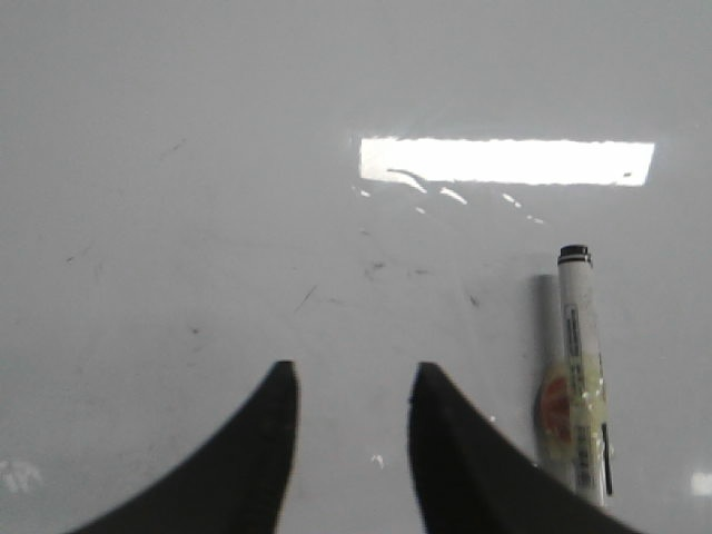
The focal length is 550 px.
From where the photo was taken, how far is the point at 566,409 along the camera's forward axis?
0.813ft

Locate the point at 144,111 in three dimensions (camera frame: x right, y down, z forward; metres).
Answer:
(-0.108, -0.068, 0.282)

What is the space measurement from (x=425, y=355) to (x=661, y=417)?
0.118 metres

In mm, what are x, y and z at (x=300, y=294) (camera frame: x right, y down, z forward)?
(-27, 24, 265)

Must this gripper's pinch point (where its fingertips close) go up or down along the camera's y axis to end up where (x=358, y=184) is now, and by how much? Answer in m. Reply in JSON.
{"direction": "up", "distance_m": 0.065}

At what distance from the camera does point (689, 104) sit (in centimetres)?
31.7

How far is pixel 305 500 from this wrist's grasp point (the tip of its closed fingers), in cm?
14.9

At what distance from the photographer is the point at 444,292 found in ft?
0.895

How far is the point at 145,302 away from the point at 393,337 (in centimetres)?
11.8

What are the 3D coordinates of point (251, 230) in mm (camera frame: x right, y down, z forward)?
(-52, -7, 271)

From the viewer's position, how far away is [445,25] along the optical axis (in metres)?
0.315

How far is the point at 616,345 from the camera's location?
27.5 cm

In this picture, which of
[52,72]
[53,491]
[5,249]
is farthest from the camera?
[52,72]

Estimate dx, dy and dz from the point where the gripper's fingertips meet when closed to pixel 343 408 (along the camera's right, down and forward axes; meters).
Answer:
(-0.006, 0.042, 0.137)

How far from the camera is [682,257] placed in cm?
29.1

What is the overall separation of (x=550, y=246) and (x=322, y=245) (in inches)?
4.65

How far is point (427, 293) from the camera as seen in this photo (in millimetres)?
272

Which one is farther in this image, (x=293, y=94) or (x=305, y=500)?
(x=293, y=94)

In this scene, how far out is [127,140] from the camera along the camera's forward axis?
27.6 centimetres

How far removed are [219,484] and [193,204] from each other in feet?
0.712

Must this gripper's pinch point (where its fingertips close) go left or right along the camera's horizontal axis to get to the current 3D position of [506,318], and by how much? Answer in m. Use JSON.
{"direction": "right", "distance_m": 0.075}

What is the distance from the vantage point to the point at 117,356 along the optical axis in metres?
0.249

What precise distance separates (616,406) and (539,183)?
0.386ft

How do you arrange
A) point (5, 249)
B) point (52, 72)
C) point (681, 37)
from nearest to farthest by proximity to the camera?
point (5, 249), point (52, 72), point (681, 37)

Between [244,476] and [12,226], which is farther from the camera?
[12,226]

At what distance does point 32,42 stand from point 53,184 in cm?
8.0

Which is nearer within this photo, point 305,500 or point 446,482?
point 446,482
